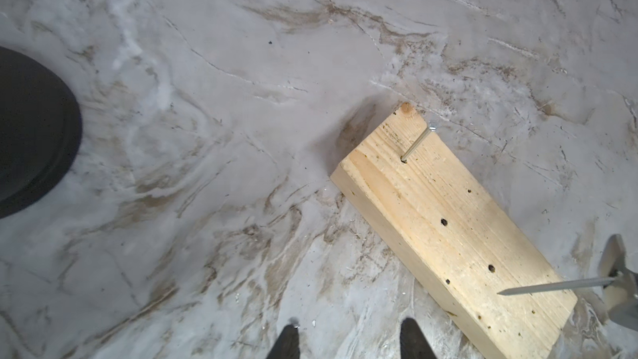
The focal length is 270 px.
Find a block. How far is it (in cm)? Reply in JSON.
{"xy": [459, 252], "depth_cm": 19.6}
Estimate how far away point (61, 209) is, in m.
0.180
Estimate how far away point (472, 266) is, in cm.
19.6
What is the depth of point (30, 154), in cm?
17.2
